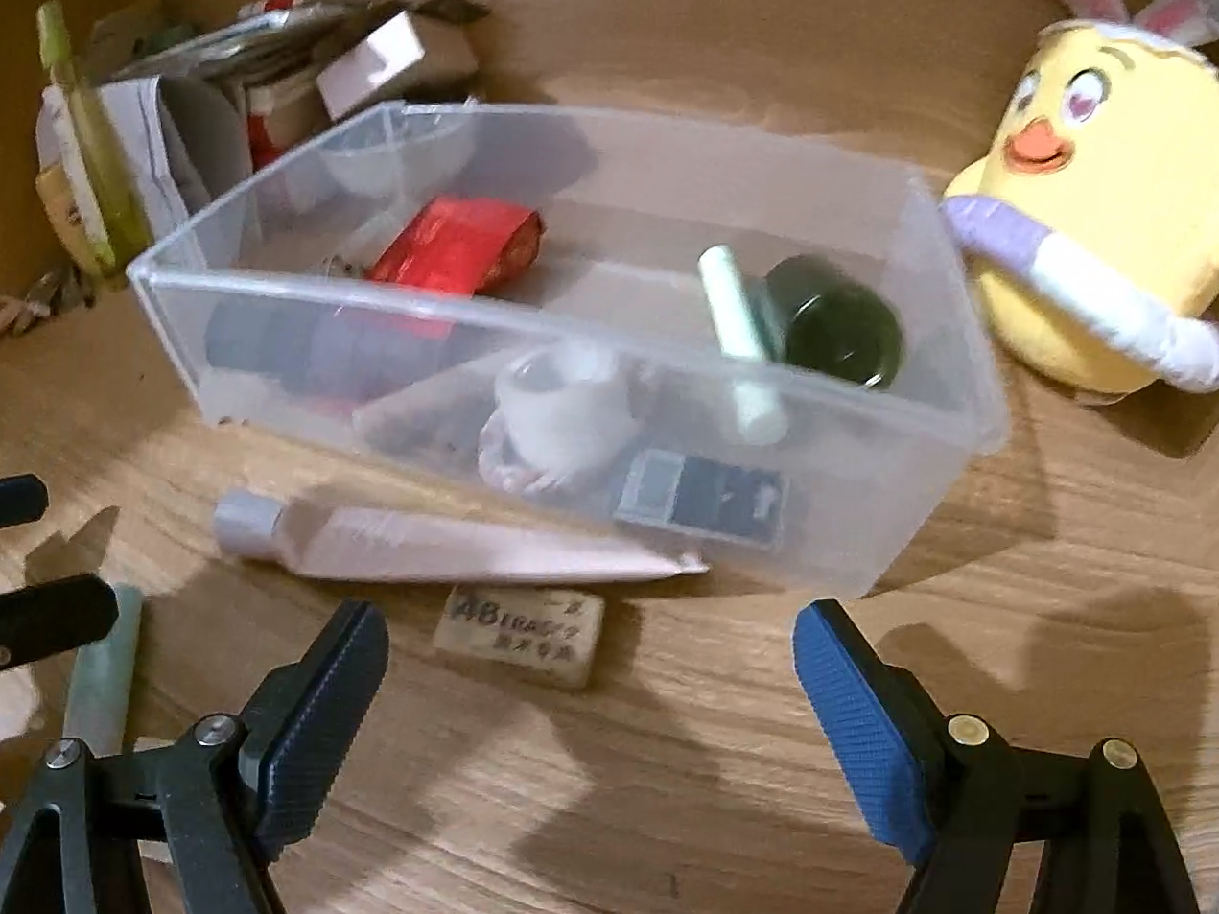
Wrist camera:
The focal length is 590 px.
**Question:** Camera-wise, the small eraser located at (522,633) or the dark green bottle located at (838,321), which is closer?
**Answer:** the small eraser

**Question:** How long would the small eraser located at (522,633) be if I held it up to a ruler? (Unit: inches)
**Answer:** 1.6 inches

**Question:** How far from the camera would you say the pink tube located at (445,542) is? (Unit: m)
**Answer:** 0.160 meters

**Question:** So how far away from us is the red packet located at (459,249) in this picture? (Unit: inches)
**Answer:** 9.5 inches

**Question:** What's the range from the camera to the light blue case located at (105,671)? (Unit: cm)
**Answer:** 12.5 centimeters

